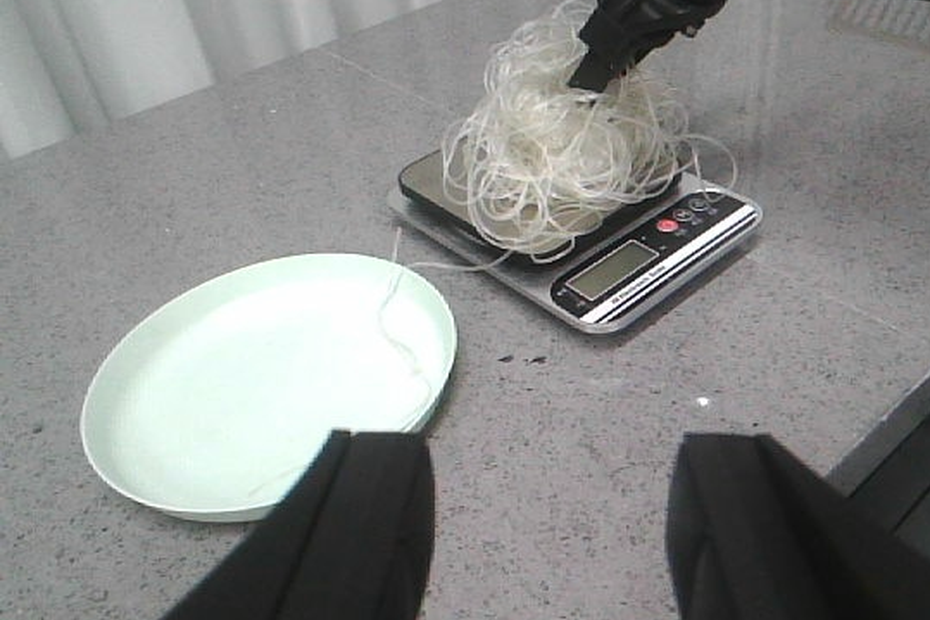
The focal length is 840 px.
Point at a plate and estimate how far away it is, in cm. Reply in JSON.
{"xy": [213, 404], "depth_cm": 43.3}
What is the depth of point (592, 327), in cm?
43.1
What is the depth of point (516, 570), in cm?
34.7
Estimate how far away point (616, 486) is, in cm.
37.6
